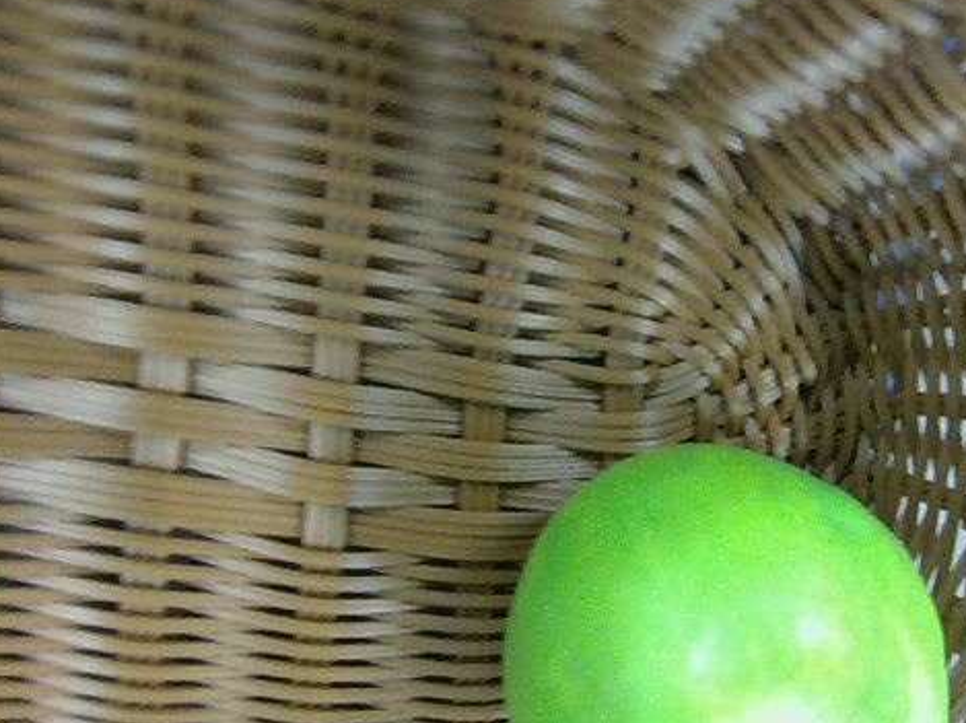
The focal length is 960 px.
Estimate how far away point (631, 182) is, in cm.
20.0
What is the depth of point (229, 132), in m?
0.177
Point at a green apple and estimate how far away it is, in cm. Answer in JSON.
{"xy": [726, 664], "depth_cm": 15.4}
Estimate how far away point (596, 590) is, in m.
0.166
